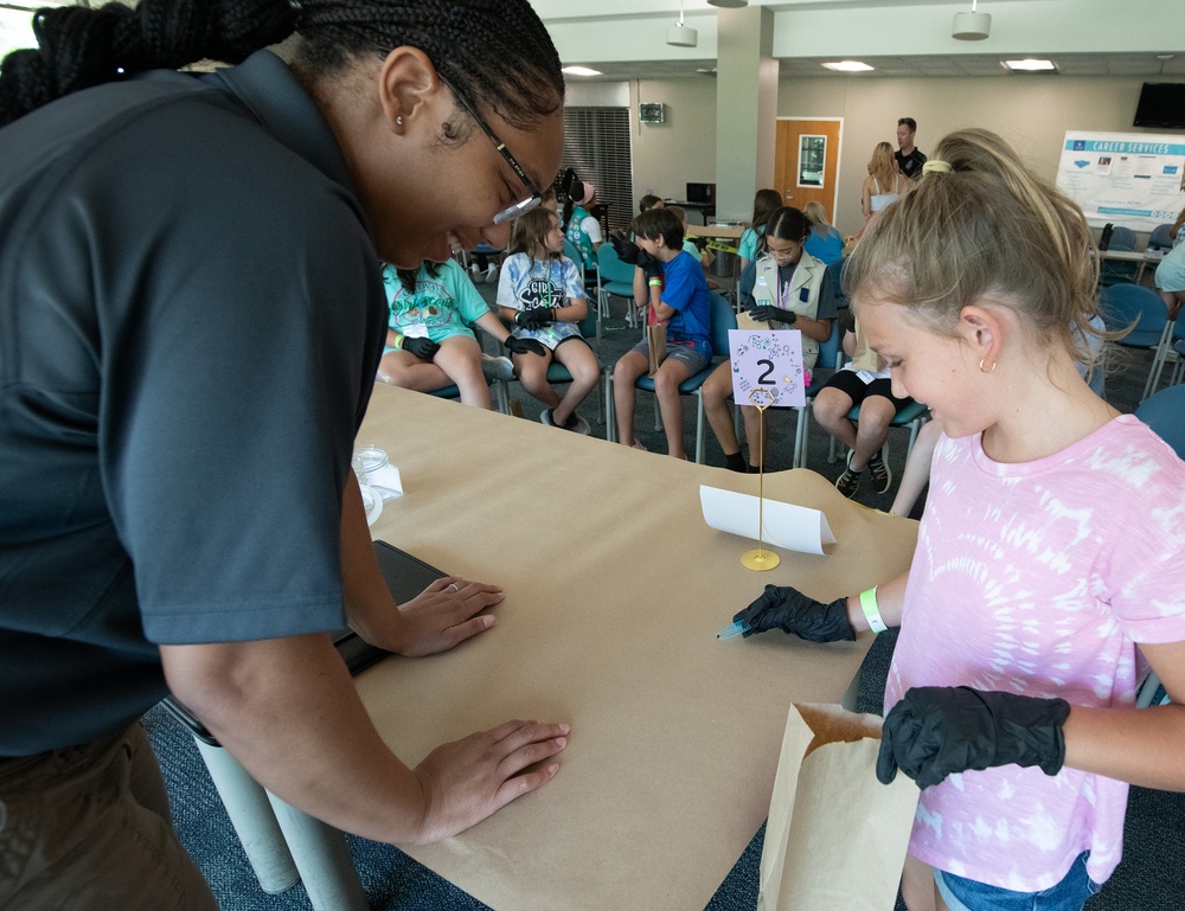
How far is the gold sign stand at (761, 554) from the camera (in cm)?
112.7
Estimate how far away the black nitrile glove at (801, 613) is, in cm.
94.1
